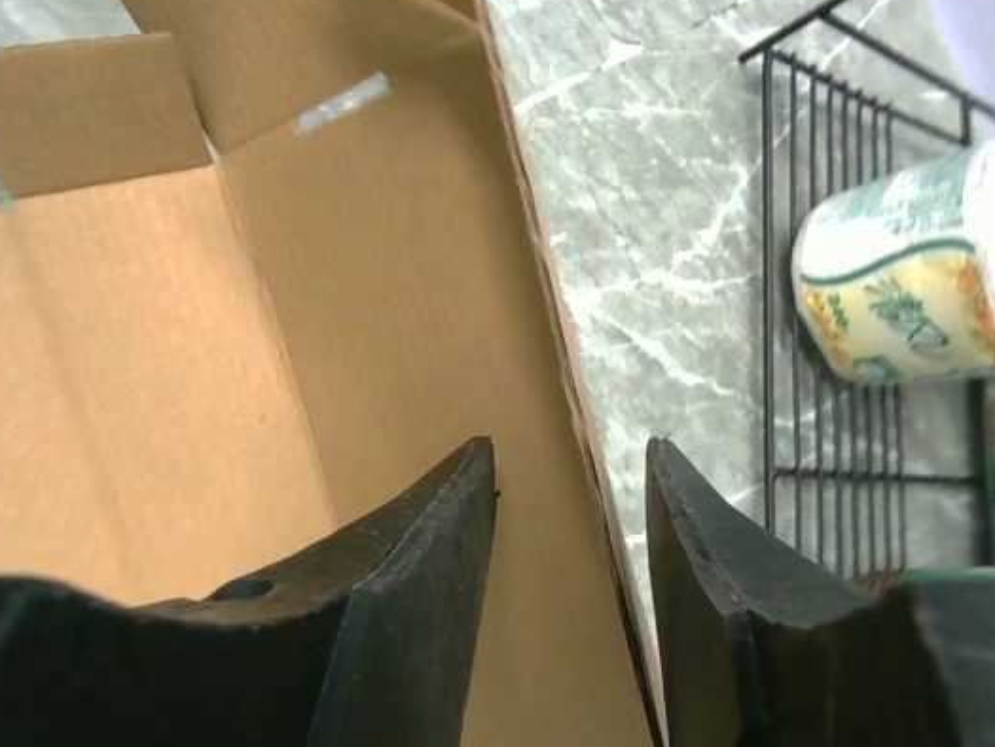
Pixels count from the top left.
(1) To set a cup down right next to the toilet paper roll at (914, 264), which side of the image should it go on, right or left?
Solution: right
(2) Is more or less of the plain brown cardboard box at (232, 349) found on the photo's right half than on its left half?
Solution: less
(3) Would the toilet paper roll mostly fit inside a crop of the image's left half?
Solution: no
